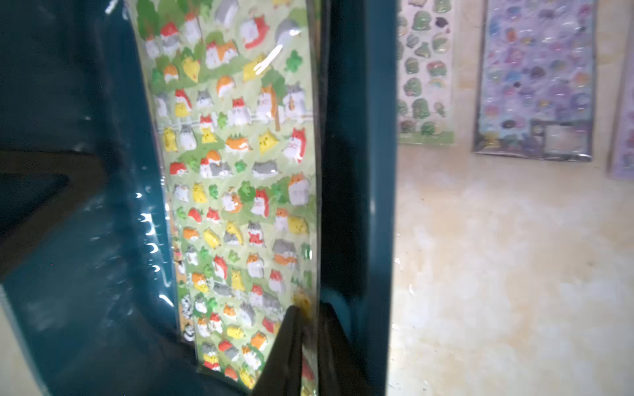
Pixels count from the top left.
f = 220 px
The green top sheet at (236,165) lies roughly 72 mm from the fingertips.
